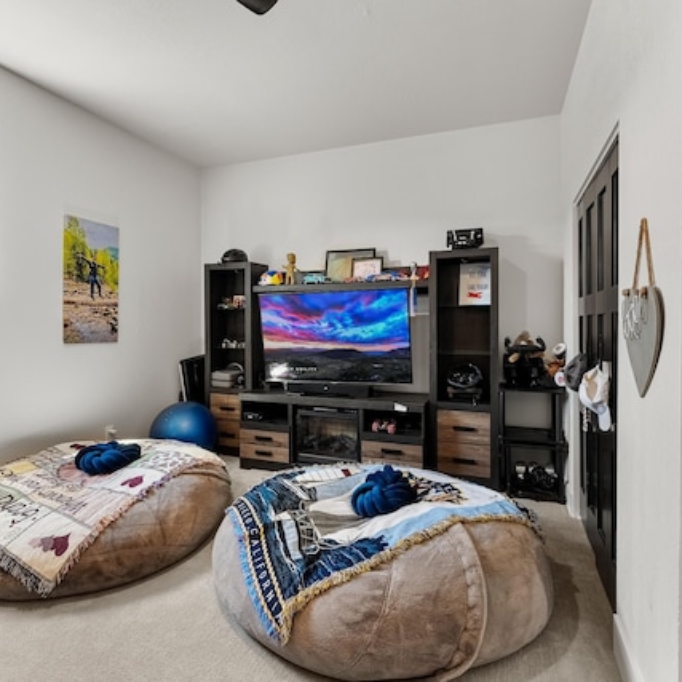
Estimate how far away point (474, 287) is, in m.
3.467
